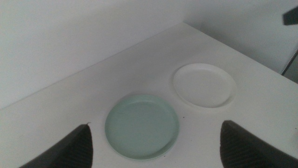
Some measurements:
breadth of the white bowl seen at (204, 85): 7 inches.
distance camera to the white bowl seen at (204, 85): 25 inches.
